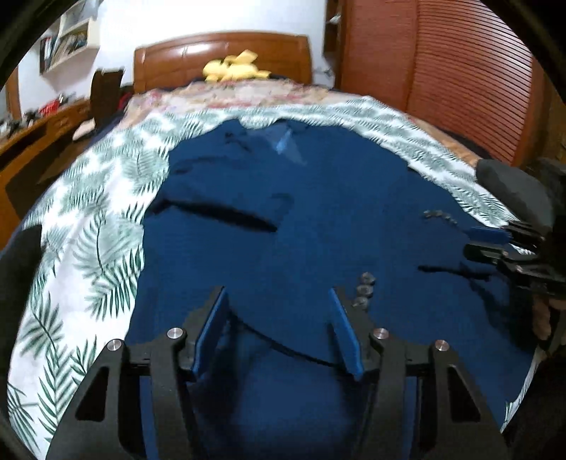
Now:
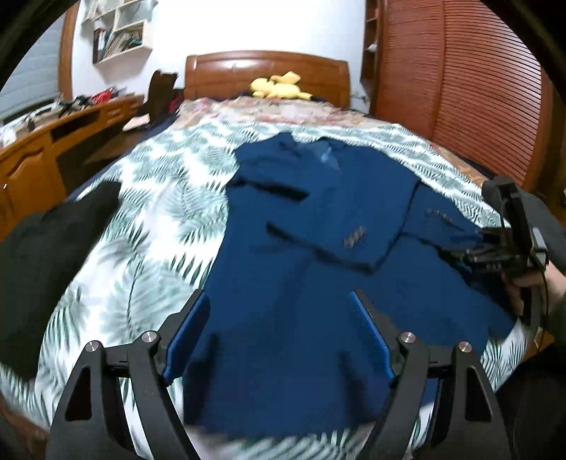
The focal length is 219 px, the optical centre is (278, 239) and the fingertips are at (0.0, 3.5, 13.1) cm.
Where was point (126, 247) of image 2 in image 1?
[40, 330]
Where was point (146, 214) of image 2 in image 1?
[55, 277]
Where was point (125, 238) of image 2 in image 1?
[36, 317]
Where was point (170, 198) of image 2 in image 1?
[81, 246]
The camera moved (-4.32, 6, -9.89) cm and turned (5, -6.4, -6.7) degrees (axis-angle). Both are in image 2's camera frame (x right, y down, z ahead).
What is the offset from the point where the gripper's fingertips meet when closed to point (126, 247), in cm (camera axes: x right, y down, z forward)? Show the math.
Same point in image 1: (40, 330)
Lens distortion: too large to triangulate
Depth by eye ~ 21.1 cm
Right of the camera ~ -17.6 cm
Down from the camera ~ 0.9 cm
From the fingertips = (right, down, depth) - fingertips = (-17.6, 0.9, 21.1) - (0.0, 3.5, 13.1) = (-17.6, -2.6, 8.0) cm
Between the fingers? no
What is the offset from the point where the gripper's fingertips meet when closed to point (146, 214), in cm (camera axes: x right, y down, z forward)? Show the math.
Same point in image 1: (55, 277)
Lens distortion: too large to triangulate
Depth by eye ~ 25.3 cm
Right of the camera ~ -17.5 cm
Down from the camera ~ -3.4 cm
From the fingertips = (right, down, depth) - fingertips = (-17.5, -3.4, 25.3) - (0.0, 3.5, 13.1) = (-17.5, -6.9, 12.2) cm
Between the fingers? no
